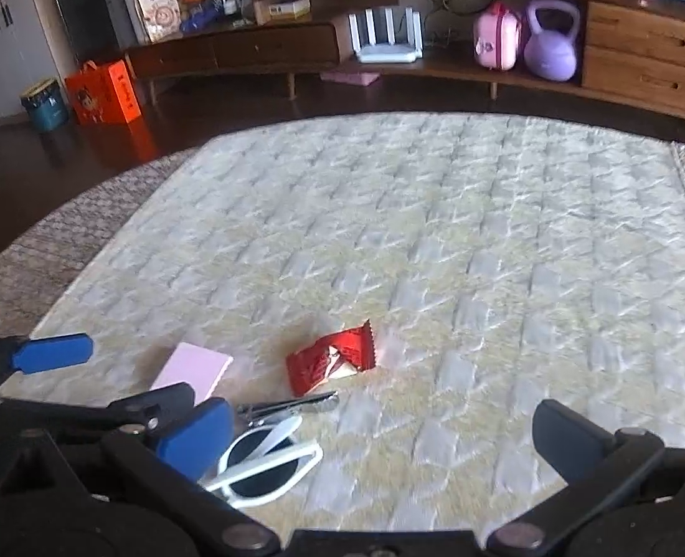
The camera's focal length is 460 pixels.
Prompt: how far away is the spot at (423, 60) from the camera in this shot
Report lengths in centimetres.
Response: Depth: 151.5 centimetres.

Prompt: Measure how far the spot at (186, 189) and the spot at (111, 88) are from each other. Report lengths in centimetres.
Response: About 194.5 centimetres, straight-line.

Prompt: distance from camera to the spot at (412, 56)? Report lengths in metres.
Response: It's 1.531 metres away.

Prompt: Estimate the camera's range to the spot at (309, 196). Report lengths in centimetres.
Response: Estimated at 40.6 centimetres.

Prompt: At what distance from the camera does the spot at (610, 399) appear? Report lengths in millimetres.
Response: Roughly 223 millimetres.

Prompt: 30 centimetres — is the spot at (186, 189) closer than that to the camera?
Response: Nope.

